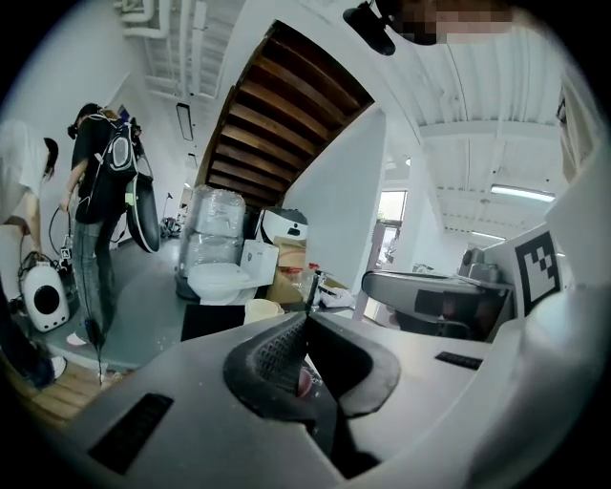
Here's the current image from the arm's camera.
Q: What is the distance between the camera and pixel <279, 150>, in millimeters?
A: 1762
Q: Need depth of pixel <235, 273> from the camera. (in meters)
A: 1.024
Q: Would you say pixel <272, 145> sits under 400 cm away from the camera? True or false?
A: true
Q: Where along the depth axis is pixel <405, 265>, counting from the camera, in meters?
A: 1.674
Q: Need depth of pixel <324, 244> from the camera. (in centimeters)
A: 164.0
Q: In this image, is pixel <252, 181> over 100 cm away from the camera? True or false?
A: true
